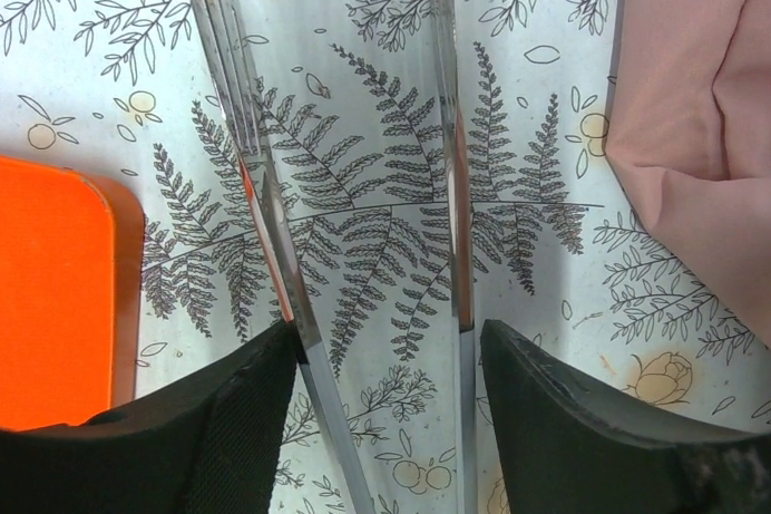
Q: What's the lateral misalignment of the orange tray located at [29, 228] relative to the jaws? (in centimetres)
A: left 11.4 cm
Q: fingertips to the orange tray, forward component along the gripper's pointing direction only? (in centimetres)
A: 2.6 cm
Q: what's the forward distance to the pink garment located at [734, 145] from the fingertips along the gripper's axis
(in centimetres)
A: 3.6 cm
